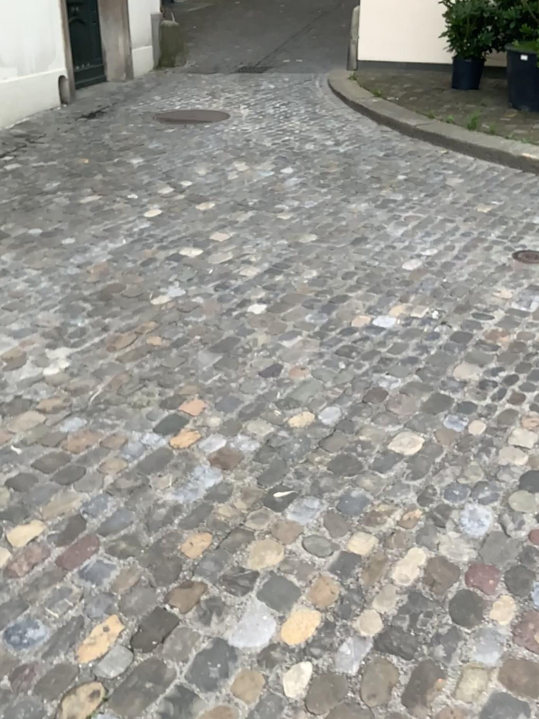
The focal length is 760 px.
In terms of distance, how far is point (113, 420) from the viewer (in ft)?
8.33

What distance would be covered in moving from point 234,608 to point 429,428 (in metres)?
1.00

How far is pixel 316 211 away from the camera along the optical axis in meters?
4.51

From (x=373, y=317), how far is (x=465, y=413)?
778 mm

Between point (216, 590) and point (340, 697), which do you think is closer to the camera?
point (340, 697)

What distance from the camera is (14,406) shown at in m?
2.64

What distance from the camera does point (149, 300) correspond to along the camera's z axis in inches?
134

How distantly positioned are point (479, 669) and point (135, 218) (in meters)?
3.38

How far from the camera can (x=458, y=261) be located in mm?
3812

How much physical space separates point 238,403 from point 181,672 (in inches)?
43.8

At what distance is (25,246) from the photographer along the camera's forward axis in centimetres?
403

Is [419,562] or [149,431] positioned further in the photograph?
[149,431]

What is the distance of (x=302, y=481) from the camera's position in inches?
89.1

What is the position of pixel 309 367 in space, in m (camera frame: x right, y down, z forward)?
(0.15, 0.03, 2.86)

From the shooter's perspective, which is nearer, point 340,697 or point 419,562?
point 340,697

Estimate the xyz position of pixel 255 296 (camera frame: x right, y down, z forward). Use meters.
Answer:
(-0.06, -0.28, 3.43)

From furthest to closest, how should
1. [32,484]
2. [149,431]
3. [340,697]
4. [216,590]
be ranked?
1. [149,431]
2. [32,484]
3. [216,590]
4. [340,697]

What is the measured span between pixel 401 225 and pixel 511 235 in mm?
601

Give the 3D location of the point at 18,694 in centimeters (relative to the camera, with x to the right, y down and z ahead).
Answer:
(-54, 71, 162)

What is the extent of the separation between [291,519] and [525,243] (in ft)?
8.41

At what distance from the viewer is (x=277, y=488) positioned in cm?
223

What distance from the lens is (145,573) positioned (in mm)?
1927

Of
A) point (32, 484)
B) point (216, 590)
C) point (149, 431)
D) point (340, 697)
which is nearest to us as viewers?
point (340, 697)
